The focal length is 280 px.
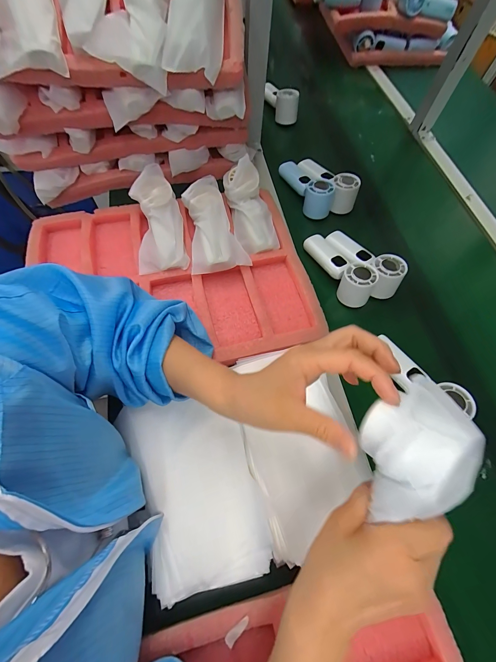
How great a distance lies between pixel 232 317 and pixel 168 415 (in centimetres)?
17.3

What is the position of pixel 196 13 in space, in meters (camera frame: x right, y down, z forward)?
(-0.063, -0.386, 0.338)

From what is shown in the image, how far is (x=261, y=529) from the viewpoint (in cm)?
31.5

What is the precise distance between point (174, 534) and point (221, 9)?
66.7 cm

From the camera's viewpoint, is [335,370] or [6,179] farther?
[6,179]

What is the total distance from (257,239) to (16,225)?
0.72 meters

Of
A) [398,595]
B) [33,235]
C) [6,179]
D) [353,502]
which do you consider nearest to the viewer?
[398,595]

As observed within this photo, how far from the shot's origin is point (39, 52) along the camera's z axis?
35.3 centimetres

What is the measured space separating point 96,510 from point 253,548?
0.18m

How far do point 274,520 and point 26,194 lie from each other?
958 millimetres

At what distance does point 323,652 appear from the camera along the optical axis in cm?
20.5

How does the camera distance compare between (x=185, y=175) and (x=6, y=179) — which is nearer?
(x=185, y=175)

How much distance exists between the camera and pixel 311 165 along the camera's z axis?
59.6cm

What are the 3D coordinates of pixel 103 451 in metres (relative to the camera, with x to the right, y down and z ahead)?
(-0.141, 0.118, 0.271)

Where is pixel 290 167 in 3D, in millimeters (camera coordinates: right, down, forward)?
(89, -338, 577)

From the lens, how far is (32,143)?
481 millimetres

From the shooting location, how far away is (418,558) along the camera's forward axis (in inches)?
7.47

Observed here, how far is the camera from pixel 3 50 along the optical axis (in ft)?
1.22

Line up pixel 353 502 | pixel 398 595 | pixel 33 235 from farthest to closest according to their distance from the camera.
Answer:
pixel 33 235
pixel 353 502
pixel 398 595

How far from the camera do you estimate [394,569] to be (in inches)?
7.53

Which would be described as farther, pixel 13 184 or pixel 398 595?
pixel 13 184

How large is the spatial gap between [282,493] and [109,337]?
0.870 feet

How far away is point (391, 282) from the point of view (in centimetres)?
45.4
